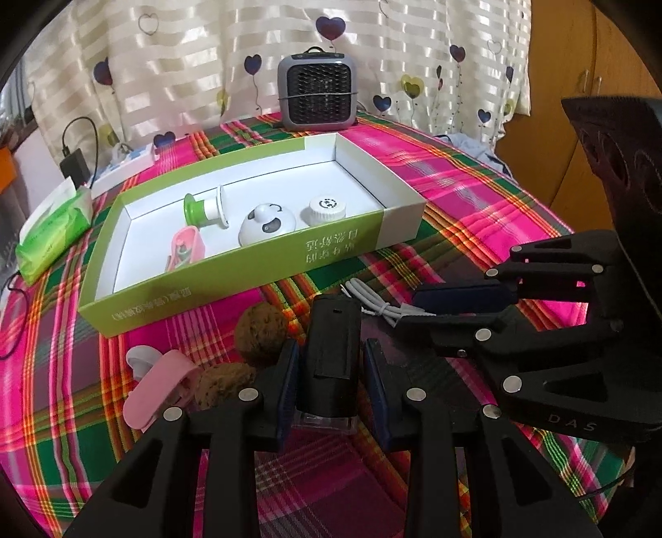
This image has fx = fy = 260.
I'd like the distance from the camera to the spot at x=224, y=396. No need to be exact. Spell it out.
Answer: eighty-seven millimetres
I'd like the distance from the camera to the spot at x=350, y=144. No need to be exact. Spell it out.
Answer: two hundred twenty-one millimetres
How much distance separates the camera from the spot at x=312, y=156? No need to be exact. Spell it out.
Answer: two hundred forty-eight millimetres
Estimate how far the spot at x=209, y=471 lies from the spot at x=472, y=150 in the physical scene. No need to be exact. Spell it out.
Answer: seven hundred two millimetres
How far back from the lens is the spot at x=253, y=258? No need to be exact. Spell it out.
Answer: one hundred thirty-three millimetres
